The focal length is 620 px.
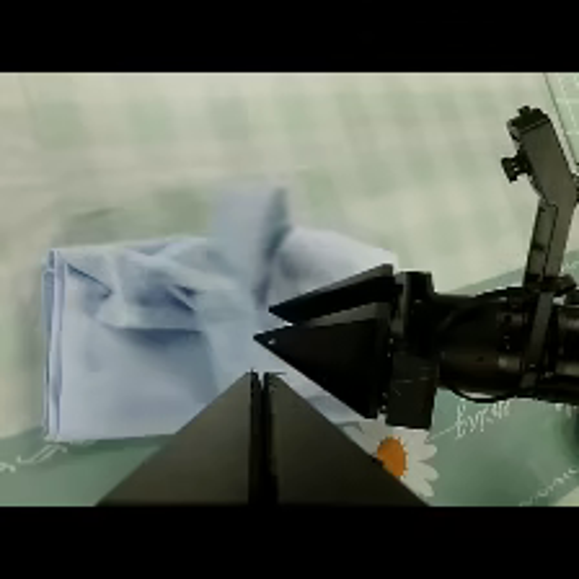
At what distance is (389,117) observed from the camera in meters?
0.668

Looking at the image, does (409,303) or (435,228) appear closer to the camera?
(409,303)

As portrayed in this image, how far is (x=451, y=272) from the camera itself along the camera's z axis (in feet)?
2.199

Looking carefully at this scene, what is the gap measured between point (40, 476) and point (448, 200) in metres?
0.508

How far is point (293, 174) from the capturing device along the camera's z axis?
1.901 feet

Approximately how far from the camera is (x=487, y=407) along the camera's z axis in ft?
2.141

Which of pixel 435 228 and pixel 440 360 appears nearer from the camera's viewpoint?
pixel 440 360

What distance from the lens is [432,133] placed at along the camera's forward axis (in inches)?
27.68

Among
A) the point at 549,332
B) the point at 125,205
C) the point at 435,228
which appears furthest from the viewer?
the point at 435,228

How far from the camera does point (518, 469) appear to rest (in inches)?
25.92

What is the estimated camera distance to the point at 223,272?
1.694ft

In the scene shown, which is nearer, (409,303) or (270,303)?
(409,303)

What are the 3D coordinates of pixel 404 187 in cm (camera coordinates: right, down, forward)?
(14.3, -11.9, 66.0)

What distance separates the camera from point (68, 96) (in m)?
0.473

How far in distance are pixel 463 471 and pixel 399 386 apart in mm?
309

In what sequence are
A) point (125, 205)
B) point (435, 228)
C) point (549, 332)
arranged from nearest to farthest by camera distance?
point (549, 332)
point (125, 205)
point (435, 228)

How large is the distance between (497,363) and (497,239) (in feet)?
1.375

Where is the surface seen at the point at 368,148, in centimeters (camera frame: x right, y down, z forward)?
(10.2, -15.6, 64.1)

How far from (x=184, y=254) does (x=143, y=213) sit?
0.046 m

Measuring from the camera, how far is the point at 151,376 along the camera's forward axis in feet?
1.513

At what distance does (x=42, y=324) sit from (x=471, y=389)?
0.933 feet

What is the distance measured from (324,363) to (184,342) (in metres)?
0.154

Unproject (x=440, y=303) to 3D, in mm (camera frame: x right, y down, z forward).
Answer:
(99, 2, 361)
